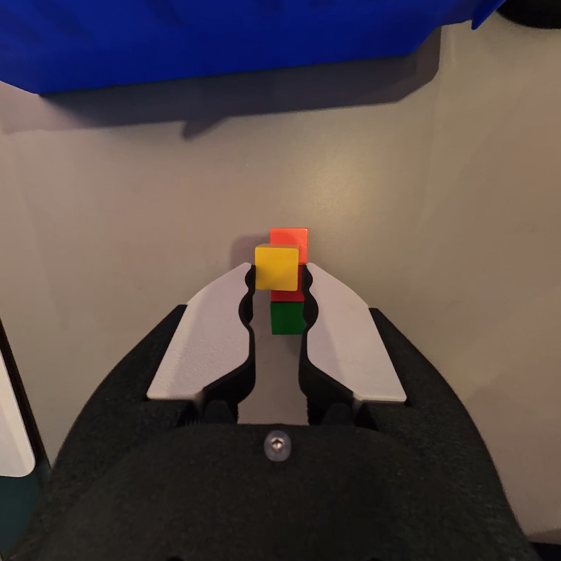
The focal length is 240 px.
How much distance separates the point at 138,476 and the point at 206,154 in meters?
0.184

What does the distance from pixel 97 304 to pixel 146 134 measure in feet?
0.484

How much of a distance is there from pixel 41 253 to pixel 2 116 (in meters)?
0.103

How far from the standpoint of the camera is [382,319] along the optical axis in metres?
0.089

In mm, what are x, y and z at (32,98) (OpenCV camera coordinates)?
(-182, -134, 172)

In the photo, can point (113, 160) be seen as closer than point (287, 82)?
No

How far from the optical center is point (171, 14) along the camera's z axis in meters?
0.105

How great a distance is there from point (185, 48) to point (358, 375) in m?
0.182

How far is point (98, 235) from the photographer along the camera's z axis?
0.193 metres

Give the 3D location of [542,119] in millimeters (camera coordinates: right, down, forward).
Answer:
(168, -103, 151)

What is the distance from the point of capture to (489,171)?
160 millimetres

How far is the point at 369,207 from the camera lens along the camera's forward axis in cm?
17.1

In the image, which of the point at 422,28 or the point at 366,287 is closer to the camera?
the point at 422,28

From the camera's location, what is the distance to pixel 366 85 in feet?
0.507

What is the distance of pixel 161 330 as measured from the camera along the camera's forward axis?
0.082 meters

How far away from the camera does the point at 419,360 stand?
2.89 inches

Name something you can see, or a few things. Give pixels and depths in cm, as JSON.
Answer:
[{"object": "yellow cube", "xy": [276, 268], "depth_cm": 13.2}]
